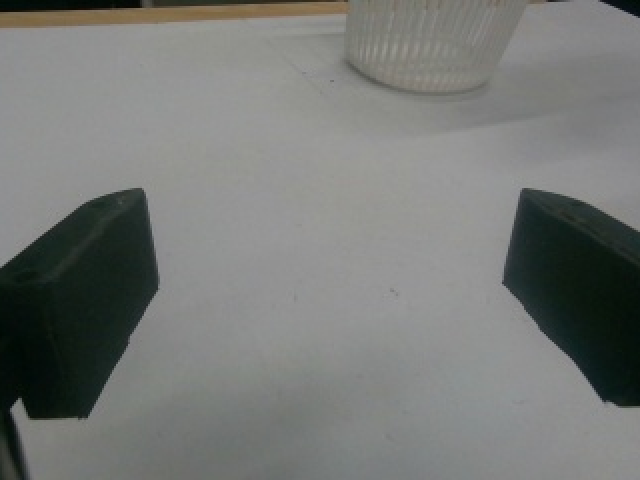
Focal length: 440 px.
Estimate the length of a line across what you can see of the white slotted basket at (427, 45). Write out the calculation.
Actual size ≈ 11.9 cm
Edges: (347, 47), (505, 47)
Size in the image = 505 - 347 = 158 px
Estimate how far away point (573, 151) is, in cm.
29.8
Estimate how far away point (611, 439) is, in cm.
15.1
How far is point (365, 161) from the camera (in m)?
0.257
